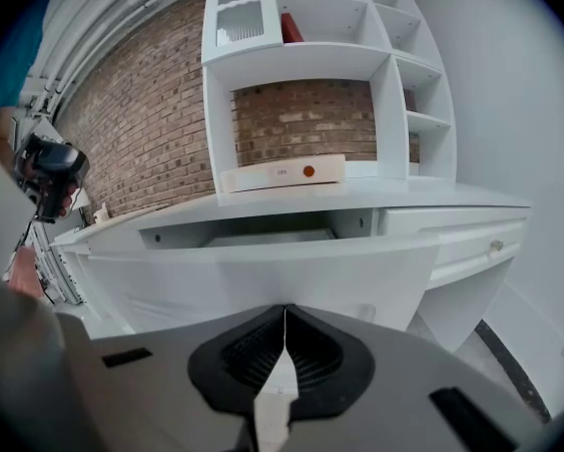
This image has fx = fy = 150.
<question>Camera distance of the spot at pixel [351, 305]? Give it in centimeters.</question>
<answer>10.4</answer>
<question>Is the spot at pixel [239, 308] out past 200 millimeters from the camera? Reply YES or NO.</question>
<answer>NO</answer>
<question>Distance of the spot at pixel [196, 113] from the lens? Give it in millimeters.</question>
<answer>708</answer>
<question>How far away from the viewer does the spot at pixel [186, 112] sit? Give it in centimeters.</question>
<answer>70.6</answer>
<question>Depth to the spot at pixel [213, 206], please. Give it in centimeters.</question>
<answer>17.1</answer>
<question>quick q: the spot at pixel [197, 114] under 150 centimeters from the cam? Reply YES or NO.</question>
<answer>YES</answer>
